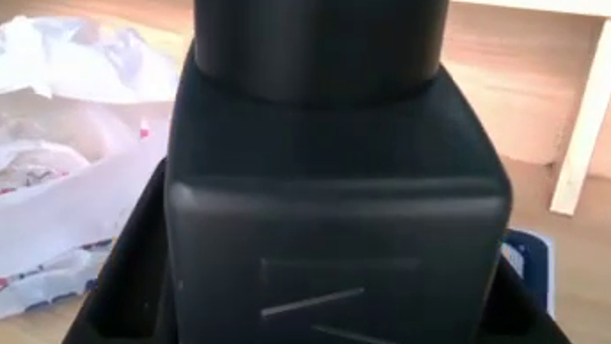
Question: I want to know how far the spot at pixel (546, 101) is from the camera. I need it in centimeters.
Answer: 54.0 cm

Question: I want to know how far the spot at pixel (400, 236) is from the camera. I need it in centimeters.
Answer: 6.3 cm

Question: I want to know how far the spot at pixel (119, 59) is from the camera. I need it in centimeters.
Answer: 36.2 cm

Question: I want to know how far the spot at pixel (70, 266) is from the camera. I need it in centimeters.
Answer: 30.7 cm

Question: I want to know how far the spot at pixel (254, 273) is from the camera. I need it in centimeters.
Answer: 6.4 cm

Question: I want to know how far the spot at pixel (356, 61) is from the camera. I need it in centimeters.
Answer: 6.9 cm

